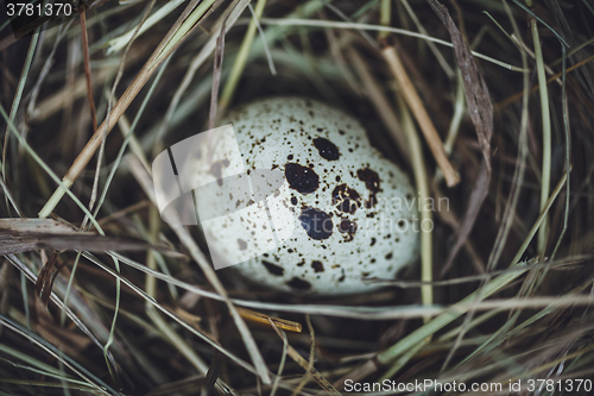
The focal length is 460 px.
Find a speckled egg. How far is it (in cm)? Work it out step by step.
Position in the image: (315, 202)
Opposite edges: (237, 110), (386, 278)
Size in pixels = sqrt((386 - 237)^2 + (278 - 110)^2) = 225 px
Real size ≈ 2.9 cm
Depth = focal length * real size / size in pixels = 460 * 2.9 / 225 = 5.9 cm
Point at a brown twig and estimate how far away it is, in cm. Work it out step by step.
Position in the image: (421, 115)
Opposite edges: (386, 46), (455, 184)
Size in pixels = sqrt((455 - 386)^2 + (184 - 46)^2) = 154 px
Real size ≈ 2.2 cm
Depth = focal length * real size / size in pixels = 460 * 2.2 / 154 = 6.6 cm
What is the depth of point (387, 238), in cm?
6.0
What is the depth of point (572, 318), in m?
0.054
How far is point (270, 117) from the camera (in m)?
0.061
